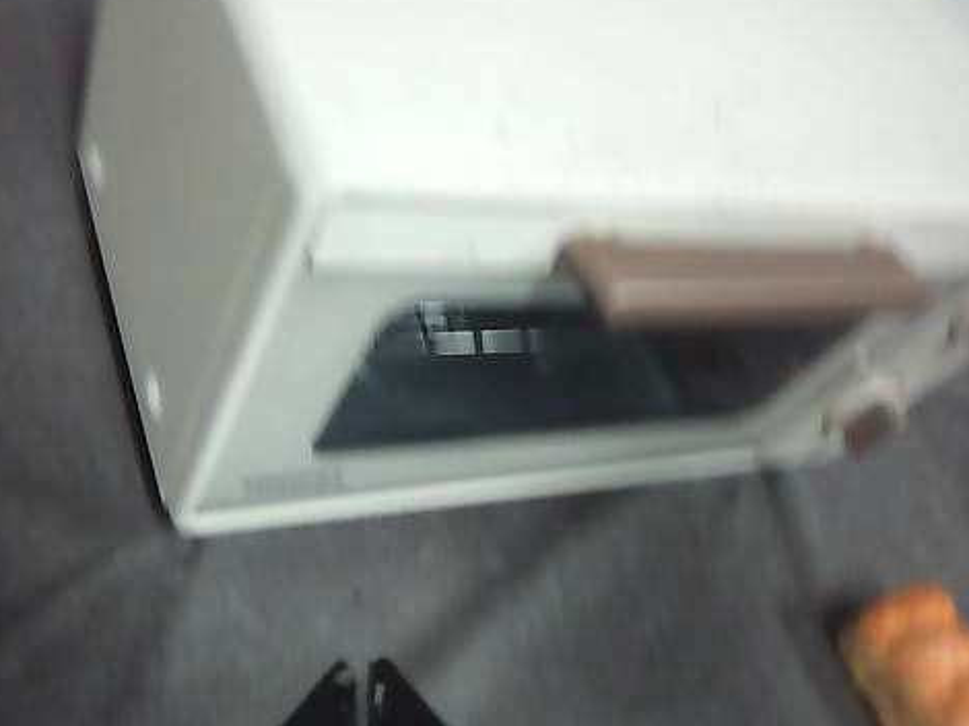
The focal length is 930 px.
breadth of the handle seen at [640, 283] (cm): 2.3
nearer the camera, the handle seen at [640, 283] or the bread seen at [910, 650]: handle
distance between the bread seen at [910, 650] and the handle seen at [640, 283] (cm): 30.2
